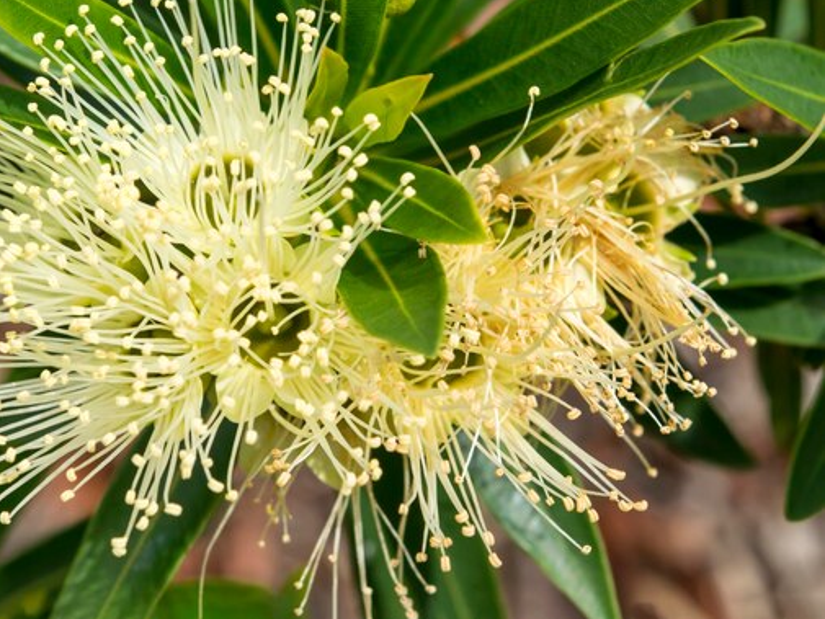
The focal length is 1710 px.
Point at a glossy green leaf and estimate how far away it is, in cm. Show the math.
Position in the image: (608, 84)
Opposite edges: (461, 149), (755, 18)
Size in the image = √((755 − 461)² + (149 − 18)²) = 322 px
Real size ≈ 3.1 cm
Depth = focal length × real size ÷ size in the image = 1710 × 3.1 ÷ 322 = 16.5 cm
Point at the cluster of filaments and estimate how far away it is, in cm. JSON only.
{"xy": [146, 260], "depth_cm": 17.0}
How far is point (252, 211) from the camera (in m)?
0.170
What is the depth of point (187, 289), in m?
0.169
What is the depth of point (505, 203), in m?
0.177
